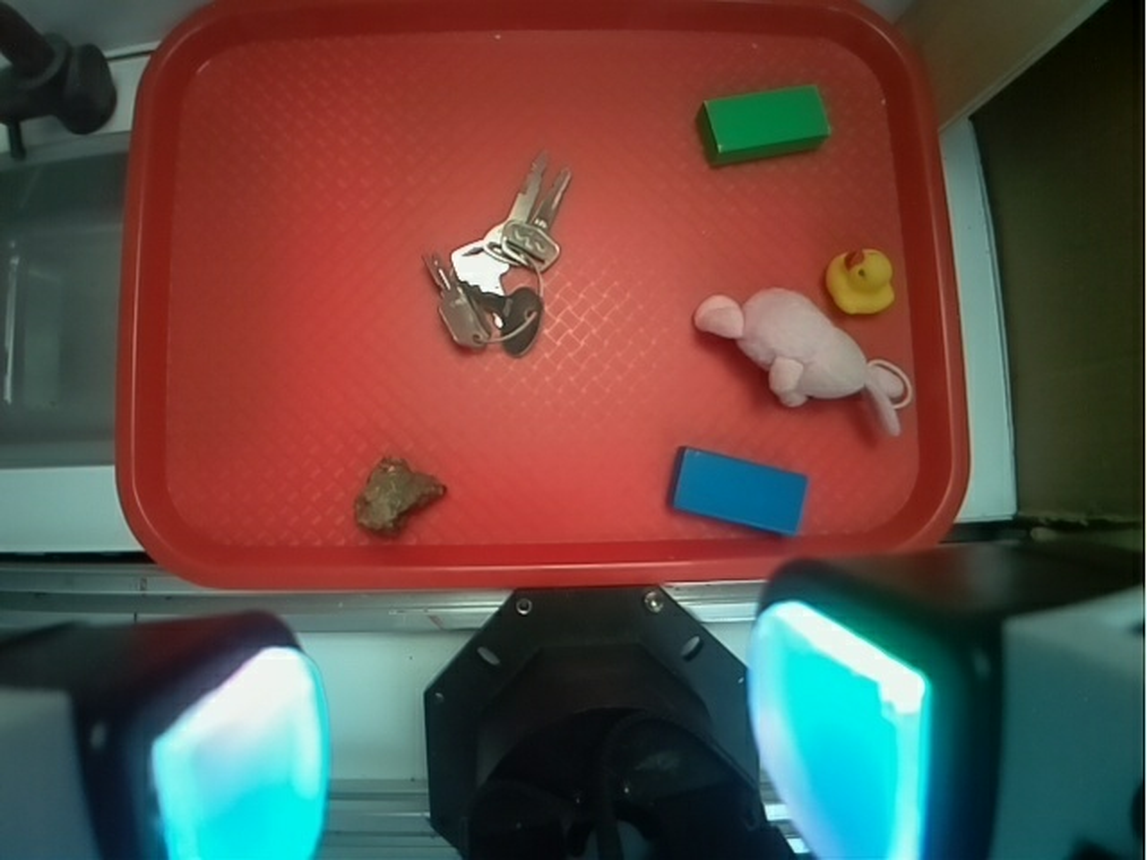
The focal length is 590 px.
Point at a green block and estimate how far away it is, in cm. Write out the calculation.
Location: (762, 128)
Edges: (759, 92), (770, 156)
Span in the image = √((770 - 759)² + (156 - 92)²) = 65 px
True span ≈ 3.3 cm
Depth = focal length · true span / span in the image = 590 · 3.3 / 65 = 30.0 cm
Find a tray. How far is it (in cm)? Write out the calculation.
Location: (269, 215)
Edges: (122, 294), (954, 294)
Span in the image = 954 - 122 = 832 px
True span ≈ 40.8 cm
Depth = focal length · true span / span in the image = 590 · 40.8 / 832 = 28.9 cm
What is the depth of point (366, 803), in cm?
28.4
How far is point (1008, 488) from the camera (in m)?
0.302
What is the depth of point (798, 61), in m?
0.303
